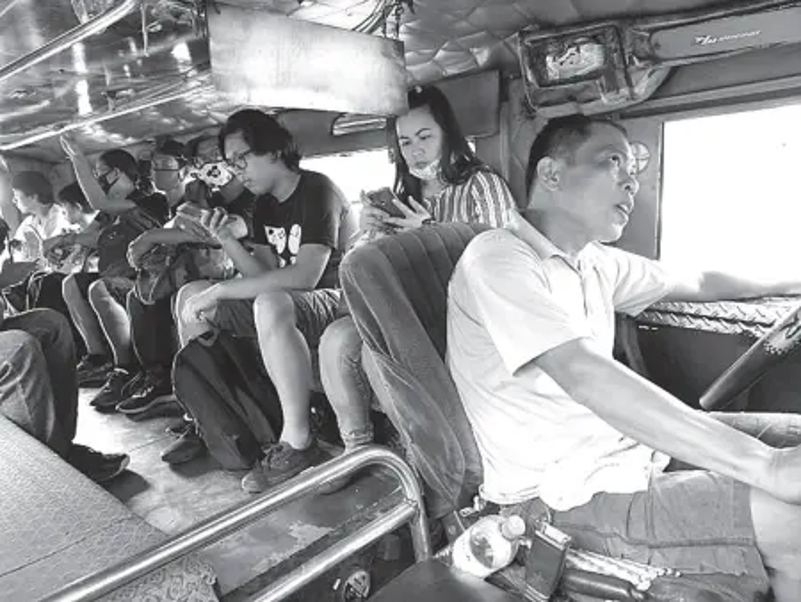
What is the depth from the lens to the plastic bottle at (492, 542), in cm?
131.3
